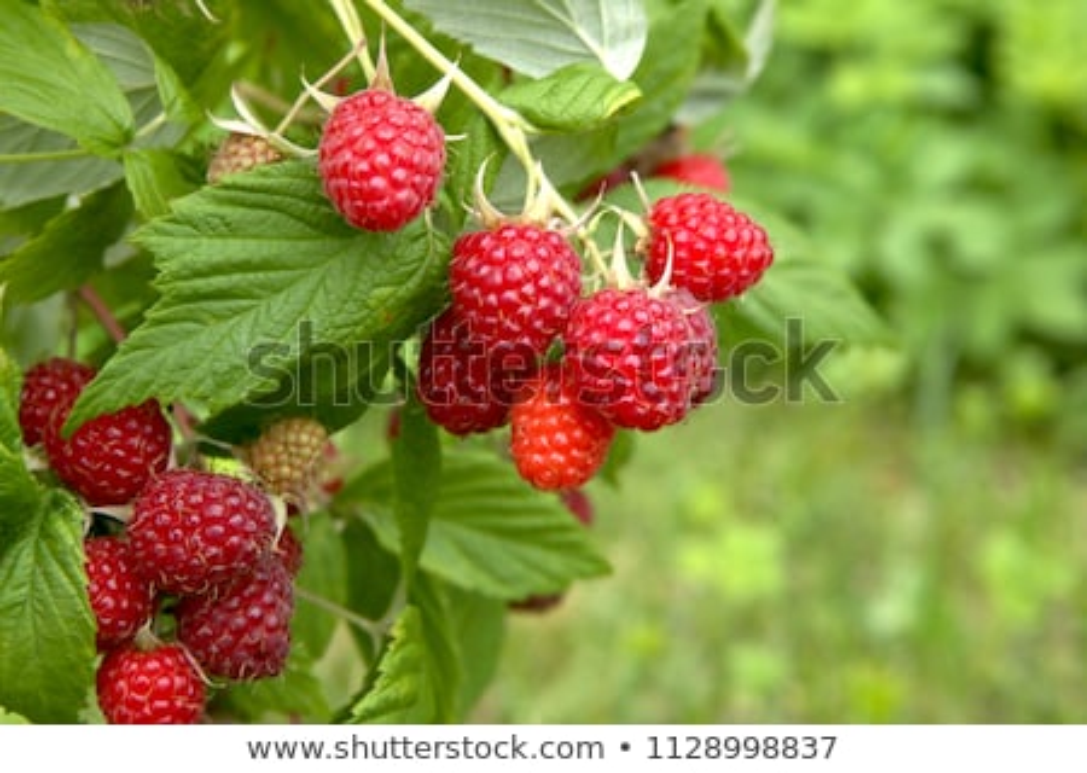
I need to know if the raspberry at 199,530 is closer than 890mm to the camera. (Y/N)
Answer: Y
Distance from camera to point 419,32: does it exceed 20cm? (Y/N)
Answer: Y
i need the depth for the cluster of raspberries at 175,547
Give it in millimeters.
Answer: 407mm
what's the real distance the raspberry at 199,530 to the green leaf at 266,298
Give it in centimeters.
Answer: 3.6cm
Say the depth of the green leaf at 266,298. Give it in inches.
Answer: 16.2in
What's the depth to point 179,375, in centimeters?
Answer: 40.3cm
